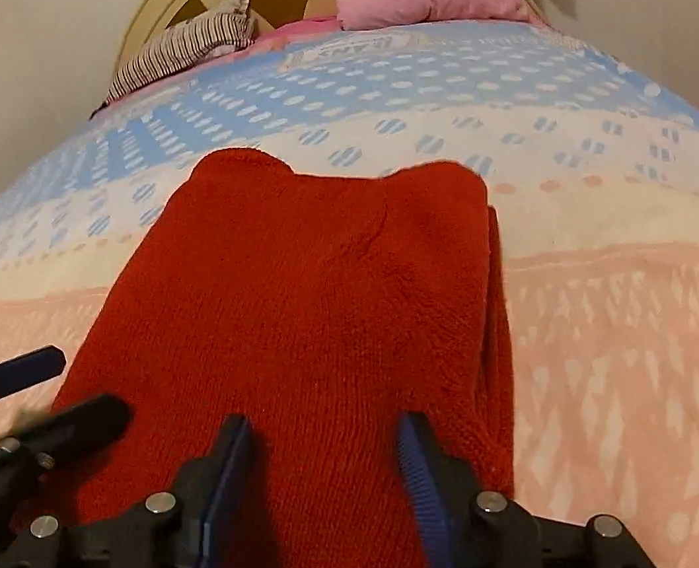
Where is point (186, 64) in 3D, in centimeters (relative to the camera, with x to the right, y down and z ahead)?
(-56.5, -80.5, 123.3)

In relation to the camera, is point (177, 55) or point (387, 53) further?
point (177, 55)

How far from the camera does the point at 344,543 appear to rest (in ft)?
0.313

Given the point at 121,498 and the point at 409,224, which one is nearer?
the point at 121,498

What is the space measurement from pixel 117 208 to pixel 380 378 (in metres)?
0.370

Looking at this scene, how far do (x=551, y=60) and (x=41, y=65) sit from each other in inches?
90.85

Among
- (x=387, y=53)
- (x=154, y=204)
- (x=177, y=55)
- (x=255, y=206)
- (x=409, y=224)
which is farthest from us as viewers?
(x=177, y=55)

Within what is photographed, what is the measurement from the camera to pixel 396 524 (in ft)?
0.323

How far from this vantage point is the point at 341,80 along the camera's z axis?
547 mm

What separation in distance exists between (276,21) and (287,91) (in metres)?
1.130

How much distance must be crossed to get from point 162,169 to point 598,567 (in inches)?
19.29

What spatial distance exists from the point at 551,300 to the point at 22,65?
2487mm

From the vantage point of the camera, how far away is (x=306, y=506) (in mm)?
104

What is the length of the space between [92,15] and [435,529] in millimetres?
2200

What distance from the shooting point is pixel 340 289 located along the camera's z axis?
6.44 inches

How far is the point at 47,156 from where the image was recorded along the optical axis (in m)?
0.928

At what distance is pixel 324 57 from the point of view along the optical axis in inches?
28.71

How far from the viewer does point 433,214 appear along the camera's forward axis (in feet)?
0.634

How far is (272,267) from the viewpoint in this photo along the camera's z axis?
186mm

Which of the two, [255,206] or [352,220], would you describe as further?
[255,206]

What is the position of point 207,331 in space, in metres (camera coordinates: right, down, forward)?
(-0.059, 0.019, 0.164)

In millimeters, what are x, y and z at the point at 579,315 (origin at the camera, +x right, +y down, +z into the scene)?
(109, 12, 170)

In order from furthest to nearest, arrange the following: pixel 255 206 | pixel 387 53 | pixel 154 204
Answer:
pixel 387 53 → pixel 154 204 → pixel 255 206
